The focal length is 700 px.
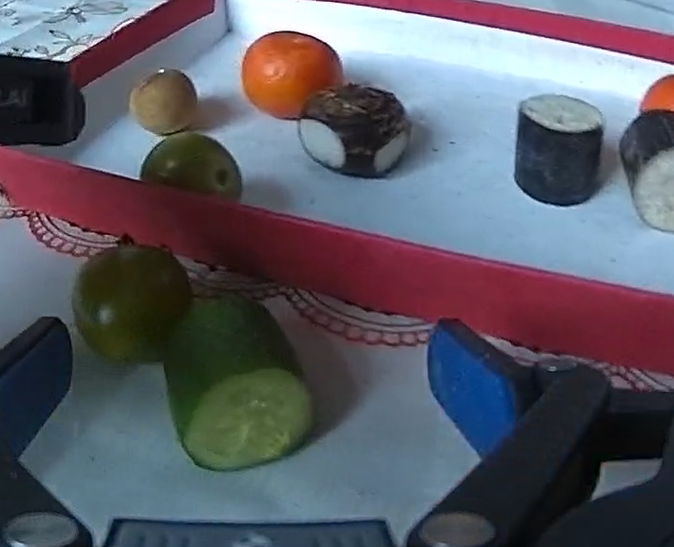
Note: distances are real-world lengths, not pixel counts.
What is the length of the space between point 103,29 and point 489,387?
36.8cm

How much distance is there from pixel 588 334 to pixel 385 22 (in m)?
0.218

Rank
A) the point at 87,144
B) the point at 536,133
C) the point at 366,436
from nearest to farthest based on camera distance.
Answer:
the point at 366,436 → the point at 536,133 → the point at 87,144

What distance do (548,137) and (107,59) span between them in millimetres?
194

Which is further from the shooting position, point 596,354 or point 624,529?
point 596,354

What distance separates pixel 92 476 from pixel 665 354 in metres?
0.155

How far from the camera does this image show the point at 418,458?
6.91 inches

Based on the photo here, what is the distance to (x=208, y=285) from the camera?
8.73 inches

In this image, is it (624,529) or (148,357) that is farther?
(148,357)

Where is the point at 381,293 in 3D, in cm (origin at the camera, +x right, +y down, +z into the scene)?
(1.3, 0.6, 20.5)

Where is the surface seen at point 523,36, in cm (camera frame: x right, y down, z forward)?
(9.4, -11.2, 32.6)

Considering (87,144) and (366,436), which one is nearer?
(366,436)

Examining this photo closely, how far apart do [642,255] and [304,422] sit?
13.5cm

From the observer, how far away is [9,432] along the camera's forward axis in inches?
4.04

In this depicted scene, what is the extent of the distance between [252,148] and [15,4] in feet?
0.902

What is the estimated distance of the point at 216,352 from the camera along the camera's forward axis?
163mm

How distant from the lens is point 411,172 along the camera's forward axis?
27.2 centimetres

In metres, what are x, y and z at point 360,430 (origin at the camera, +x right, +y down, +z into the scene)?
(0.007, 0.041, 0.182)

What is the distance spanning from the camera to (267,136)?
29.2cm

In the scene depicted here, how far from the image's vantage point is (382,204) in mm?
256

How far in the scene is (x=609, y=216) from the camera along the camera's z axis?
24.8 centimetres

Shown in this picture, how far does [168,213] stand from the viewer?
0.699 feet

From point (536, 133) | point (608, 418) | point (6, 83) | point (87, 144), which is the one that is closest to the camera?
point (608, 418)
